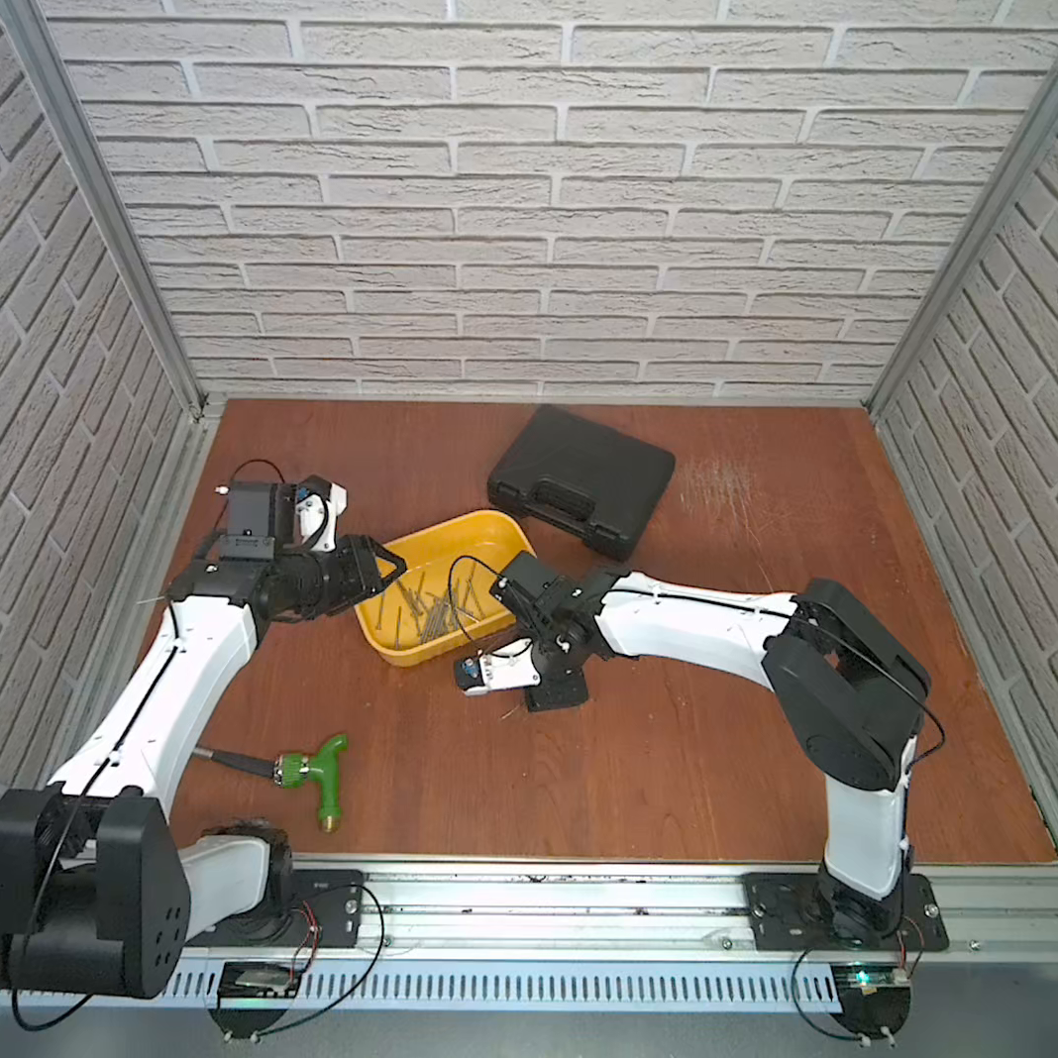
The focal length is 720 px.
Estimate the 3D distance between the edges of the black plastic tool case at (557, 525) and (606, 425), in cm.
18.4
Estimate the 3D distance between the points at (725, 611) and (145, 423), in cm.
93.3
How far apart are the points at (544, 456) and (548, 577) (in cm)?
37.3
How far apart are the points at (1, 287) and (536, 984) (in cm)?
92.4
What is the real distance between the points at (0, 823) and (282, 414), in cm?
87.8
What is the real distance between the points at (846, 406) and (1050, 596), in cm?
46.2
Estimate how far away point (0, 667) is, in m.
0.795
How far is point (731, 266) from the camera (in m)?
1.072
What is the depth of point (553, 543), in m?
1.055
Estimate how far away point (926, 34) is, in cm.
82.3
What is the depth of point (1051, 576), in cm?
87.5
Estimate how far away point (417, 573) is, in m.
1.015
